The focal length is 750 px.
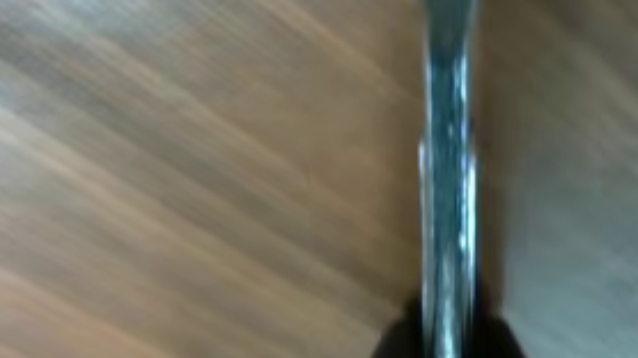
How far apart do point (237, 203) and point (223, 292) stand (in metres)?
0.01

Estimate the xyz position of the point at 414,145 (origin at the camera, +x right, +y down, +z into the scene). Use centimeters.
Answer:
(1.1, -0.4, 8.2)

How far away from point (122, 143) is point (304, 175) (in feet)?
0.07

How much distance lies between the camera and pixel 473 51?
7.3cm

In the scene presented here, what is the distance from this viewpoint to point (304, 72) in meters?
0.08

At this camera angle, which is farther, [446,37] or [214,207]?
[214,207]

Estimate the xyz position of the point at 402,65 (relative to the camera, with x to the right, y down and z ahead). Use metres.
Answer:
(0.009, -0.012, 0.077)

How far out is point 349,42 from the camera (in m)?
0.08

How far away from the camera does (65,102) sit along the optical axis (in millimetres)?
86

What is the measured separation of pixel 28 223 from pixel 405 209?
4.5cm

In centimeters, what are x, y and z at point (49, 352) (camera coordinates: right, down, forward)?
(-3.5, 2.3, 11.2)

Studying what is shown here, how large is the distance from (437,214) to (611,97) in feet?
0.08

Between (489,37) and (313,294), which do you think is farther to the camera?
(313,294)

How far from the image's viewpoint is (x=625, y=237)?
0.09 metres

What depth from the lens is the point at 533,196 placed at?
8.4cm

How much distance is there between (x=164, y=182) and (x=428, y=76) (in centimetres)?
3.4

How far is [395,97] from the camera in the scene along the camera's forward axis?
0.08 meters

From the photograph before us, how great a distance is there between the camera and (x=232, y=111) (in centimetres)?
8.4

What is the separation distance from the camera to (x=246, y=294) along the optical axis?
0.10 m

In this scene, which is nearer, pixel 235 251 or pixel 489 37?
pixel 489 37
